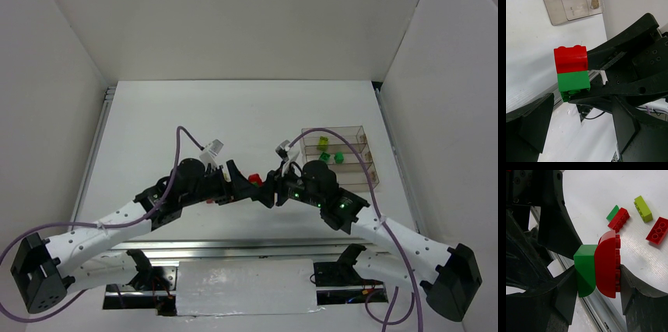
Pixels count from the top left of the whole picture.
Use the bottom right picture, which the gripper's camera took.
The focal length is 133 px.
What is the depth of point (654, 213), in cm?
34.1
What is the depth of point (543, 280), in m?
0.100
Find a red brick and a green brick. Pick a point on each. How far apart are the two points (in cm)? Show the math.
Red brick: pixel (608, 264), depth: about 12.1 cm
Green brick: pixel (585, 269), depth: about 12.3 cm
Difference across the image: about 2.2 cm
Depth difference = 12.3 - 12.1 = 0.2 cm
Total distance = sqrt(difference across the image^2 + depth difference^2) = sqrt(2.2^2 + 0.2^2) = 2.2 cm
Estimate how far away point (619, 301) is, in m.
0.310
